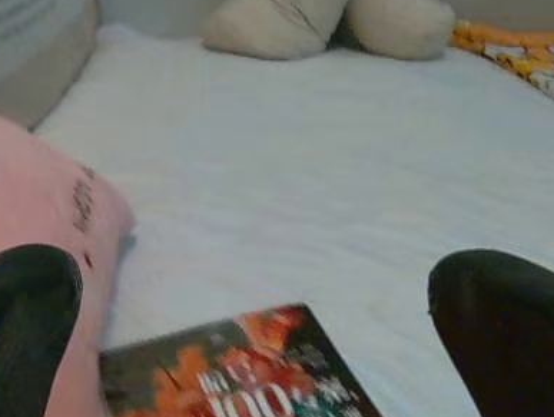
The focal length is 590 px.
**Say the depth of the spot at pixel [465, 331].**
about 10 cm

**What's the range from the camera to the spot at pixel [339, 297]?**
about 45 cm

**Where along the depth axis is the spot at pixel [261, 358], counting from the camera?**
about 36 cm

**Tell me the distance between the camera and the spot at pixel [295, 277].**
about 47 cm

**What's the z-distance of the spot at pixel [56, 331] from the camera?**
about 9 cm

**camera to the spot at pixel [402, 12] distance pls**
about 112 cm

